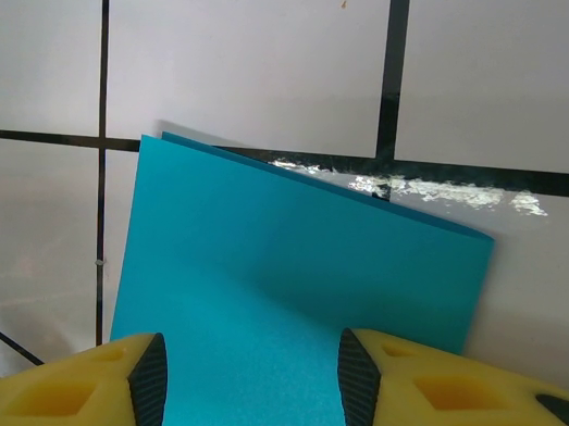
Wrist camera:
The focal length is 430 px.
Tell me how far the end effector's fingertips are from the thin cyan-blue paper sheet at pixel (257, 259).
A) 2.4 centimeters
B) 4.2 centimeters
A)
